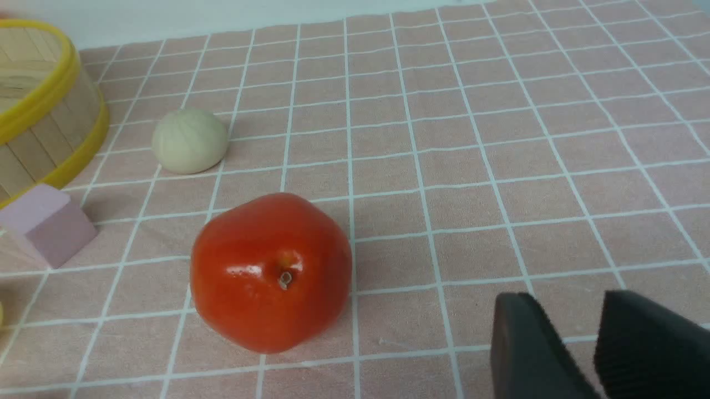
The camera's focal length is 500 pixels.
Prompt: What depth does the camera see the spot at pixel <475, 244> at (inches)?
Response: 12.2

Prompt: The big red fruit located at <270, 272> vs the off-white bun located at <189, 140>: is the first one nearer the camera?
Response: Yep.

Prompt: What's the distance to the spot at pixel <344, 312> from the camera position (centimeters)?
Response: 28.1

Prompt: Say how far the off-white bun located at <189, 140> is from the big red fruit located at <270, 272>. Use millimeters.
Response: 181

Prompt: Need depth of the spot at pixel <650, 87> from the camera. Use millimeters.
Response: 413

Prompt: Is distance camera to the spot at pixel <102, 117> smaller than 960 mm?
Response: Yep.

